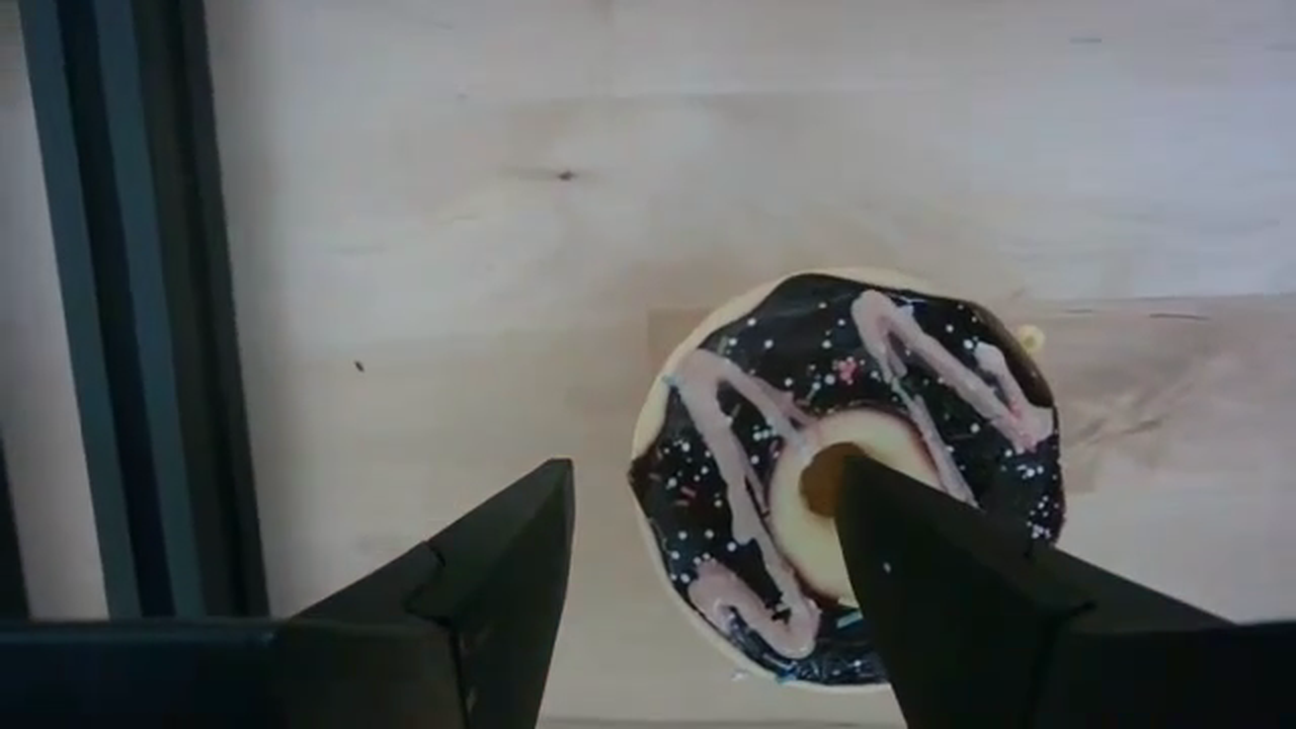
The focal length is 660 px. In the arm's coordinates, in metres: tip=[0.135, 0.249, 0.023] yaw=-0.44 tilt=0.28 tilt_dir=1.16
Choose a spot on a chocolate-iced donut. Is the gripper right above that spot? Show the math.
Chocolate-iced donut: at (841, 476)
Where the gripper would land: (708, 469)
Offset right in the image ~ 0.020 m
Offset up in the image ~ 0.002 m
Image right, in the arm's axes = (cos(yaw), sin(yaw)) = (cos(-0.44), sin(-0.44)) = (0.905, -0.426)
Image up, in the arm's axes = (-sin(yaw), cos(yaw)) = (0.426, 0.905)
Move = offset right * image right + offset up * image up = 0.020 * (0.905, -0.426) + 0.002 * (0.426, 0.905) = (0.019, -0.007) m
Goal = tip + move = (0.135, 0.249) + (0.019, -0.007) = (0.154, 0.242) m
Length of the move = sqrt(0.019**2 + (-0.007)**2) = 0.02025 m
Lined up (within 0.02 m)? 0.02025 >= 0.02, so no
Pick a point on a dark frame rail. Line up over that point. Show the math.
Dark frame rail: at (122, 304)
Where the gripper would land: (708, 469)
Offset right in the image ~ -0.119 m
Offset up in the image ~ 0.030 m
Image right, in the arm's axes = (cos(yaw), sin(yaw)) = (cos(-0.44), sin(-0.44)) = (0.905, -0.426)
Image up, in the arm's axes = (-sin(yaw), cos(yaw)) = (0.426, 0.905)
Move = offset right * image right + offset up * image up = -0.119 * (0.905, -0.426) + 0.030 * (0.426, 0.905) = (-0.095, 0.078) m
Goal = tip + move = (0.135, 0.249) + (-0.095, 0.078) = (0.040, 0.327) m
Length of the move = sqrt((-0.095)**2 + 0.078**2) = 0.123 m
Lined up to begin with (within 0.02 m)? 0.123 >= 0.02, so no
